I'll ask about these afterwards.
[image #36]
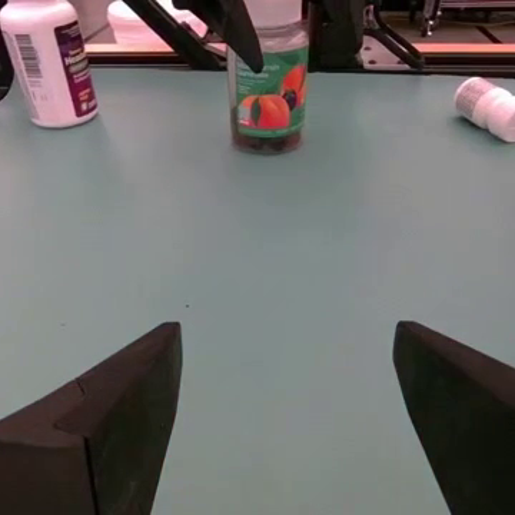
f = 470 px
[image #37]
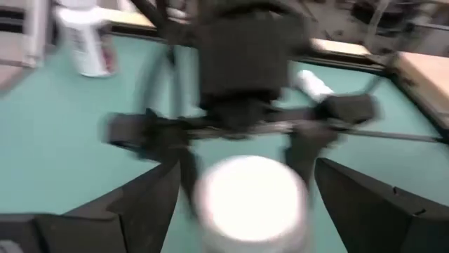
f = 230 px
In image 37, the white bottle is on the left.
